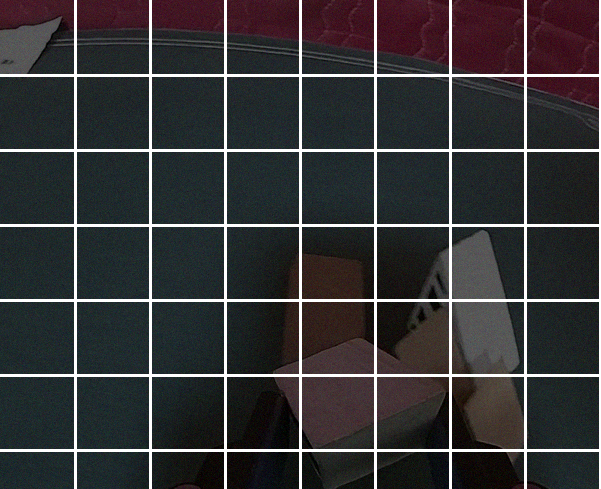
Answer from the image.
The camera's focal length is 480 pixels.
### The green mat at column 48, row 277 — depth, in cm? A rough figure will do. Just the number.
18

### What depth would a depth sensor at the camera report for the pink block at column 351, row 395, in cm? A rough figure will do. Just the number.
11

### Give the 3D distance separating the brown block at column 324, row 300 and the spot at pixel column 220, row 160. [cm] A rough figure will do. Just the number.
12

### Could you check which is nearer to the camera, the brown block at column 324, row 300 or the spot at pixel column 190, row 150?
brown block at column 324, row 300

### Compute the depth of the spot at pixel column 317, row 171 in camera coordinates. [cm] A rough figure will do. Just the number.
26

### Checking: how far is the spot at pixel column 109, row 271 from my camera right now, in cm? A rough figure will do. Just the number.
19

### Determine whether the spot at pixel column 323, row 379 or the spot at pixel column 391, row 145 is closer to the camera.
spot at pixel column 323, row 379

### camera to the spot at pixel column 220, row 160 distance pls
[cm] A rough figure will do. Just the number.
26

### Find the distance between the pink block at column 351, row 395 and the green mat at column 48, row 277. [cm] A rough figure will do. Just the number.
14

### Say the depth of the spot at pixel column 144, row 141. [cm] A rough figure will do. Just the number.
26

